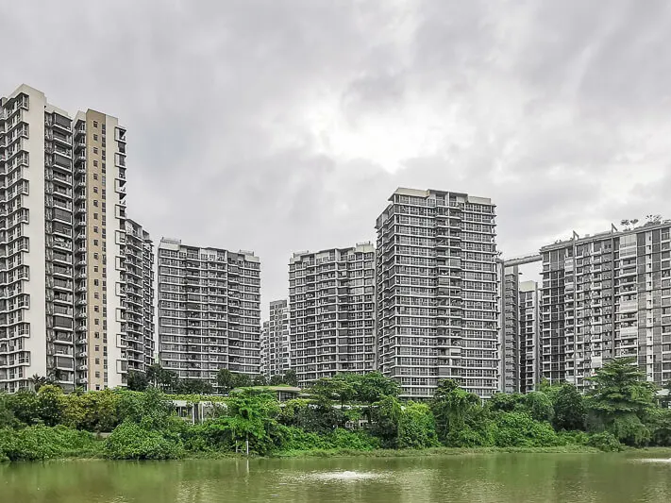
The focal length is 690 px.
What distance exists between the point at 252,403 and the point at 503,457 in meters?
18.3

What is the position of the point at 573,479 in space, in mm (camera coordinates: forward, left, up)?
(33648, -11545, -11087)

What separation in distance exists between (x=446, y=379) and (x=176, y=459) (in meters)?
22.9

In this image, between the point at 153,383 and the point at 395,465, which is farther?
the point at 153,383

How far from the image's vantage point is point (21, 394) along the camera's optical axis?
159ft

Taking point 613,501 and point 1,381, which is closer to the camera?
point 613,501

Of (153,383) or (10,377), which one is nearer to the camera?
(10,377)

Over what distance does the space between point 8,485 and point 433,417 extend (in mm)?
33359

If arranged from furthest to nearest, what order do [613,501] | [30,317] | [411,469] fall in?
1. [30,317]
2. [411,469]
3. [613,501]

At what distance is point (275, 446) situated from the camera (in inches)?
1902

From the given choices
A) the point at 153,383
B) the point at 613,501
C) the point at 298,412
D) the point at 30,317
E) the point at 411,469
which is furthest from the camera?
the point at 153,383

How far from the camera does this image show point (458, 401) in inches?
2132

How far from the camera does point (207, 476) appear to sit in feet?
113

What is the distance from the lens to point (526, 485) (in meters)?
31.1

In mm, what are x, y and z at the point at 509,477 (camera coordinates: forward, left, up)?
(34416, -8617, -11240)

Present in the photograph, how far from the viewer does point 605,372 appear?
57987mm

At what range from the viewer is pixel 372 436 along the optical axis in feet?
171

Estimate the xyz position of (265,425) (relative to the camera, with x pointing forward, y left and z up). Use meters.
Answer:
(47.84, 4.80, -11.95)

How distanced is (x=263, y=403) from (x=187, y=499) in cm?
2171

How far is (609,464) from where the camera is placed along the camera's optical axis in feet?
140

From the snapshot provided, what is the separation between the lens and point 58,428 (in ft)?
150

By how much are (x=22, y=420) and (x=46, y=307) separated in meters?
18.2

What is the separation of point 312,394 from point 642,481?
27.2 metres
